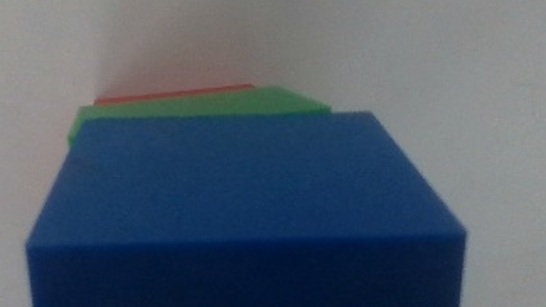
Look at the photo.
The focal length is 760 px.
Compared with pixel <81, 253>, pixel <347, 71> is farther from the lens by 16.0cm.
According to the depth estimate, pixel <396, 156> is 13.2cm from the camera.
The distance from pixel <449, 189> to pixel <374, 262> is 17.0cm.
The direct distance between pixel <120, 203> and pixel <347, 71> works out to 15.6cm.
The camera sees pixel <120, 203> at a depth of 10.8cm.
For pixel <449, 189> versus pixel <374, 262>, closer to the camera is pixel <374, 262>.
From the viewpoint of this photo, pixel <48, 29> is 22.6cm away.
